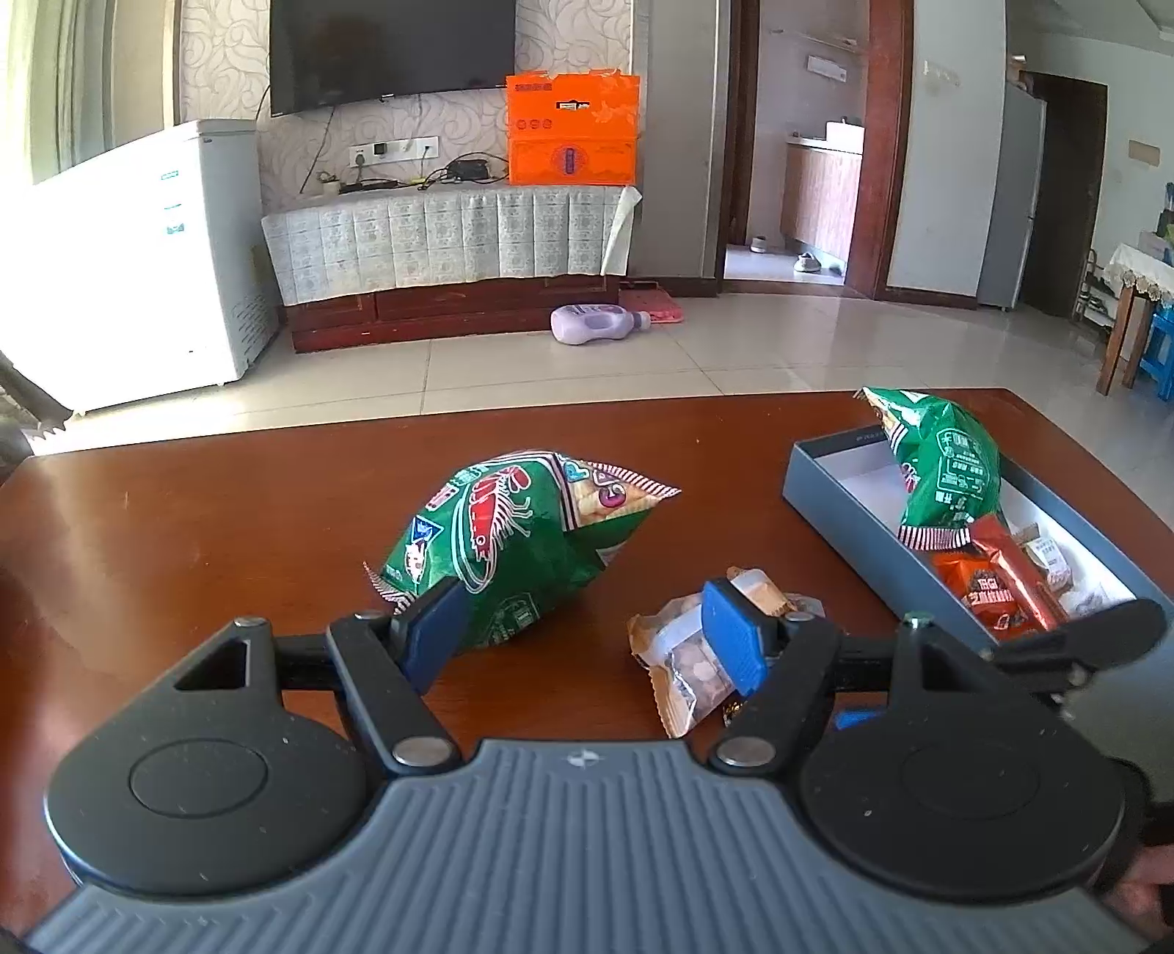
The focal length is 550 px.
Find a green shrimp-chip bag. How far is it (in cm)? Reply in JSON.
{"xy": [513, 539], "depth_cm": 22.0}
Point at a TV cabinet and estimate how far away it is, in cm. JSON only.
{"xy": [447, 243], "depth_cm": 163.3}
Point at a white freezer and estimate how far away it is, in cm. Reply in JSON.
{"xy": [147, 249], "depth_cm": 118.5}
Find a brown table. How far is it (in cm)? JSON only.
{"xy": [219, 514], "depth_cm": 32.8}
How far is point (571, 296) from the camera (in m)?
1.831
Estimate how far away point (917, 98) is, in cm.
191.5
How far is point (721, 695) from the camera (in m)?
0.210
